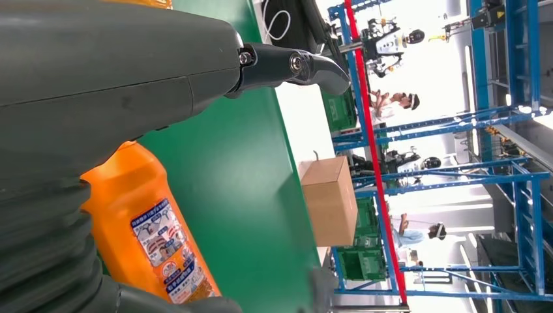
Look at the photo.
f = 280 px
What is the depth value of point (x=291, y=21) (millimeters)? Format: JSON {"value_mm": 670}
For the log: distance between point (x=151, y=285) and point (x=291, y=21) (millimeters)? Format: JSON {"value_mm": 625}
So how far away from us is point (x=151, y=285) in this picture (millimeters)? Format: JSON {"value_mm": 250}
